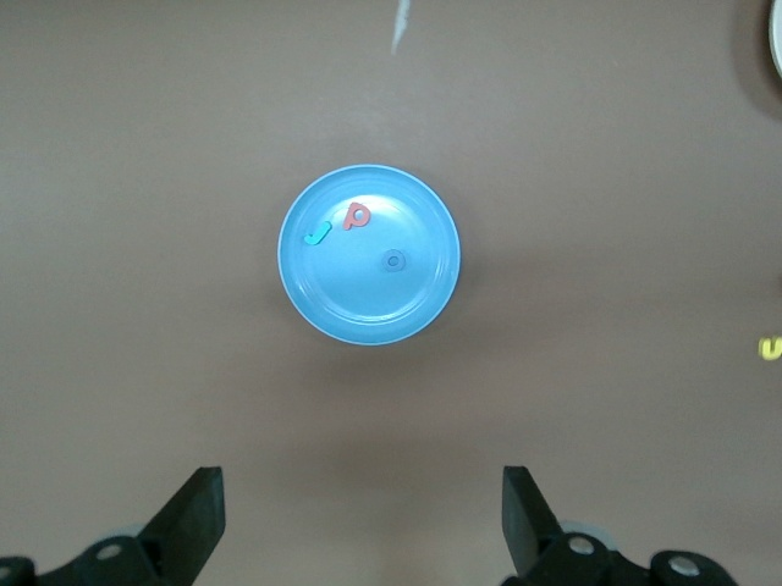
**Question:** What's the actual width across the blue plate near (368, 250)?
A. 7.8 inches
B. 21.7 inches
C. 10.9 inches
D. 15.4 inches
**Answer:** A.

